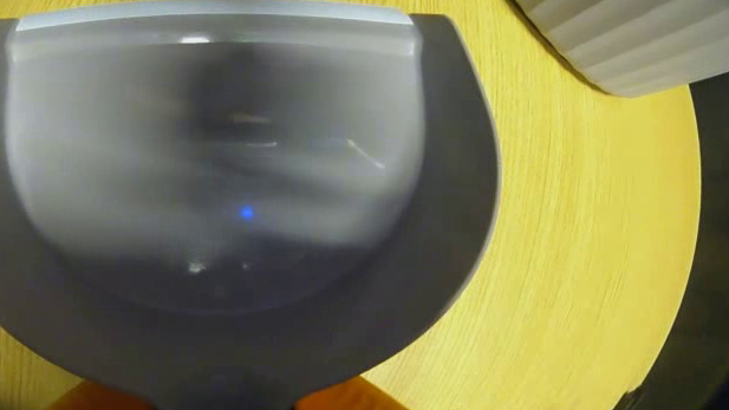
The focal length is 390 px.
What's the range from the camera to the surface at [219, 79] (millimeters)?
136
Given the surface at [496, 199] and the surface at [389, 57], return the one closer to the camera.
surface at [496, 199]
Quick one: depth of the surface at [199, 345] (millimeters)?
114
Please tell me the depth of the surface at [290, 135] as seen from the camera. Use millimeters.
146
